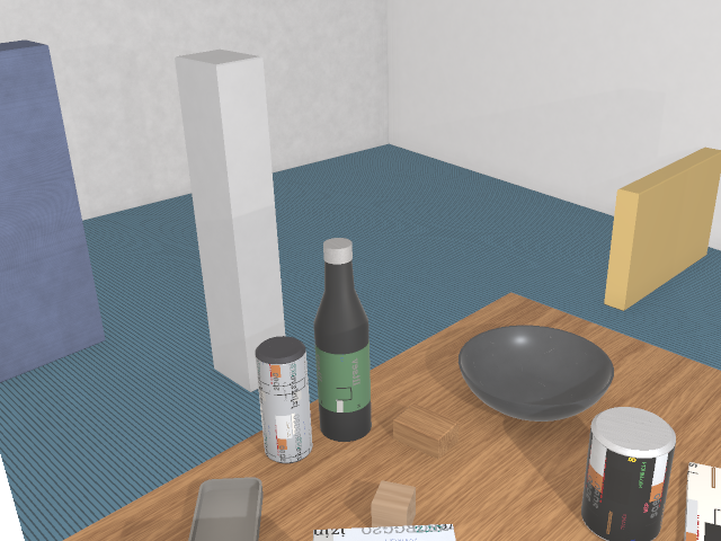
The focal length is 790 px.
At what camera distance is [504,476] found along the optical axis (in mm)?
826

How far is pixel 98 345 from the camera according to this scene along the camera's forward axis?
9.296 feet

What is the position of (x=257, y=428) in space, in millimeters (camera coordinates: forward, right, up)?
(2355, -309, -475)

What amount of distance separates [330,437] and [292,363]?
0.444 feet

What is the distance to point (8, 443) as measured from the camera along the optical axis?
2326mm

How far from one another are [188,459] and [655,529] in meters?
1.715

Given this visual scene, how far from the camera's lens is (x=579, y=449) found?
0.863 metres

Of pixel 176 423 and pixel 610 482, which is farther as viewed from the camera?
pixel 176 423

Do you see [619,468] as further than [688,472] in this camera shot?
No

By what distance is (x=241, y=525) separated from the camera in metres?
0.767

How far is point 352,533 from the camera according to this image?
1.744 feet

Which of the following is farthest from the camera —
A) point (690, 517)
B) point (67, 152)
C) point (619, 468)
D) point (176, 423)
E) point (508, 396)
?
point (67, 152)

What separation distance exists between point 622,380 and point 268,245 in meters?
1.555

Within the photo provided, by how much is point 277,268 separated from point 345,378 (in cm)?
162.4

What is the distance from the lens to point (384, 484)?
76.9 cm

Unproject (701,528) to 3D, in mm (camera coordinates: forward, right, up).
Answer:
(734, 319, -241)

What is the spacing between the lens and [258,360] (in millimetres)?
806
